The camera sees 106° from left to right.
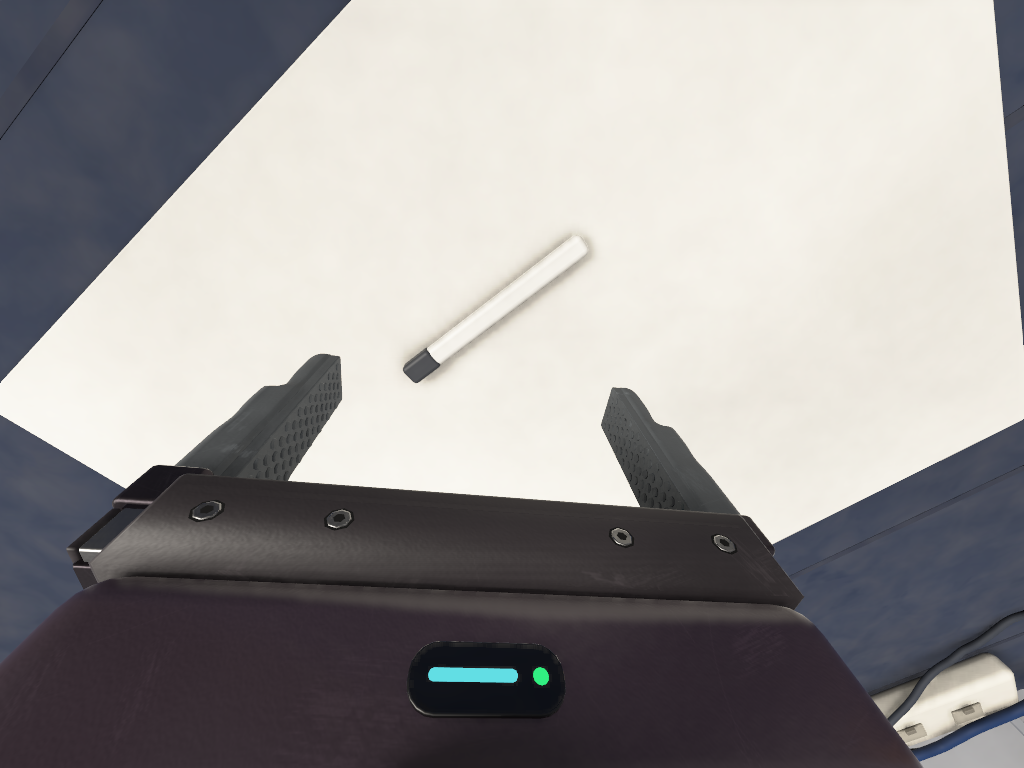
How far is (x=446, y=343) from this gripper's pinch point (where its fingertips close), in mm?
101

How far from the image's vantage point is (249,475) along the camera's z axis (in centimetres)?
9.4

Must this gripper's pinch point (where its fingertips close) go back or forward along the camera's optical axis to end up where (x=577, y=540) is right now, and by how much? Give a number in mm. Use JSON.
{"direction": "back", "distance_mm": 94}

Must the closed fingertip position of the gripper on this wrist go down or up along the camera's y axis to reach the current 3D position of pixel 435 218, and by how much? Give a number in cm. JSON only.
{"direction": "up", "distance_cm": 10.2}

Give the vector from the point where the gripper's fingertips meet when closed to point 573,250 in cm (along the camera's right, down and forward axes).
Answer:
(5.1, -8.4, 7.1)

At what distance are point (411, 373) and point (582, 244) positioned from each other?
137mm

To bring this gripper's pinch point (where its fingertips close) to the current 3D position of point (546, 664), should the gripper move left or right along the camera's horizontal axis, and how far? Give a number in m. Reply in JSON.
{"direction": "right", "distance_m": 0.018}

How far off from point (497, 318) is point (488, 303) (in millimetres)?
11

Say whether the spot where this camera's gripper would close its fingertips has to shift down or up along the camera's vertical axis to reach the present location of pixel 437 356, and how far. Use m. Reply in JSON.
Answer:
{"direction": "up", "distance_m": 0.022}

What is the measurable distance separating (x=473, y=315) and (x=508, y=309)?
23 mm

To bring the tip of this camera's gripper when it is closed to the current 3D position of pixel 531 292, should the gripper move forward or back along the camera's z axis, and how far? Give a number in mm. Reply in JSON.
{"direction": "forward", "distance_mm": 81}

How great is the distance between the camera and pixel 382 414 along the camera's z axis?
0.940 ft

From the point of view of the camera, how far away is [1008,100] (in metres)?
0.227

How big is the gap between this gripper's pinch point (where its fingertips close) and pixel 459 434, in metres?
0.143

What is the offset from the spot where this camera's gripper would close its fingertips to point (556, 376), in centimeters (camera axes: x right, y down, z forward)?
(4.6, -0.9, 12.0)

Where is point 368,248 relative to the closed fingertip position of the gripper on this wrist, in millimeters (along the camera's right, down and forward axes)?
(-73, -86, 71)

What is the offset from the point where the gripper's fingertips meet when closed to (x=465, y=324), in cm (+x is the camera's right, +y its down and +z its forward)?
(-1.6, -4.2, 8.7)

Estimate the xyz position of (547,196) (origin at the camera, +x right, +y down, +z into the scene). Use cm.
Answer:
(2.1, -11.1, 22.9)

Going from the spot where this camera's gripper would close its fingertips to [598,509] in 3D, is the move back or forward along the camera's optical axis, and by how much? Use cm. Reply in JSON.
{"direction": "back", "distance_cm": 8.6}

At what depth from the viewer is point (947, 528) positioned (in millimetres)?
399
